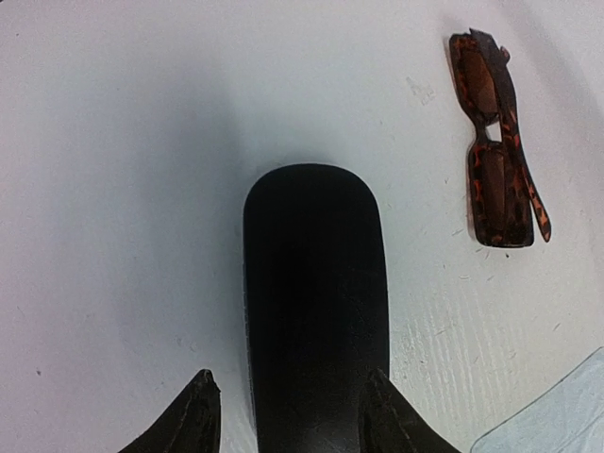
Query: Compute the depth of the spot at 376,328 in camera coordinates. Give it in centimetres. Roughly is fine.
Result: 13 centimeters
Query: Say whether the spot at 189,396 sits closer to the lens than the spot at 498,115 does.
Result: Yes
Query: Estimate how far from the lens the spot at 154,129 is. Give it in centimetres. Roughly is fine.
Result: 17 centimeters
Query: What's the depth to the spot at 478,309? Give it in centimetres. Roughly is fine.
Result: 16 centimeters
